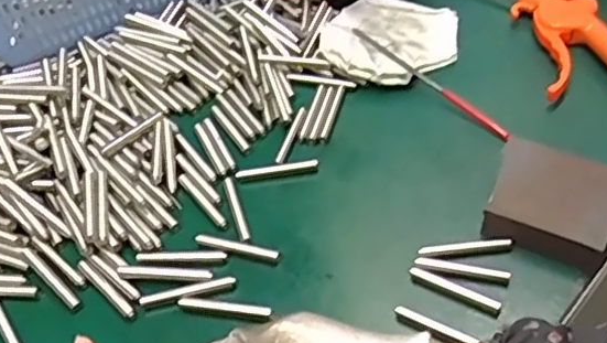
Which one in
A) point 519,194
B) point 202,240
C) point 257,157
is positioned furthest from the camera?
point 257,157

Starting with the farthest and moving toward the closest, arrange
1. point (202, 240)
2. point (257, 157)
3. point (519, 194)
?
point (257, 157) → point (202, 240) → point (519, 194)

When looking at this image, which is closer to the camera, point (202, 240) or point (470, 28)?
point (202, 240)

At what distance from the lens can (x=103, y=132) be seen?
0.524 metres

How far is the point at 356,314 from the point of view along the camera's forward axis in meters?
0.404

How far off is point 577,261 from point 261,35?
31.9 cm

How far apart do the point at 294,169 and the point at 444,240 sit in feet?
0.403

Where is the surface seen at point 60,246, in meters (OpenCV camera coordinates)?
(-0.163, 0.050, 0.468)

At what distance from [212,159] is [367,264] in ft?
0.484

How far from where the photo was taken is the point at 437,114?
1.670 feet

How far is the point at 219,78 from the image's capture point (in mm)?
556

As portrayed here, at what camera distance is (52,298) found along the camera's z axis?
44.2 cm

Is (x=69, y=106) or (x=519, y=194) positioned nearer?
(x=519, y=194)

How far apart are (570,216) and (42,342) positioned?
0.327 metres

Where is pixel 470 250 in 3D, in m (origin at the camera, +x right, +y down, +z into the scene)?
(0.106, 0.050, 0.412)

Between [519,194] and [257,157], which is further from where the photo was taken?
[257,157]

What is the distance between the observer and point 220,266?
43.6cm

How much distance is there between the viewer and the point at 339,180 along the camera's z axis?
475 millimetres

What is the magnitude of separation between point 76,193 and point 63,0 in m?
0.252

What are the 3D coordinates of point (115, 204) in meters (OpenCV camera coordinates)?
(-0.129, 0.023, 0.475)

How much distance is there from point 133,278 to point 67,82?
0.645ft

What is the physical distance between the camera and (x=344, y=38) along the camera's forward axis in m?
0.545

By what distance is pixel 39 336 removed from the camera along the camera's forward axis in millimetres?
423
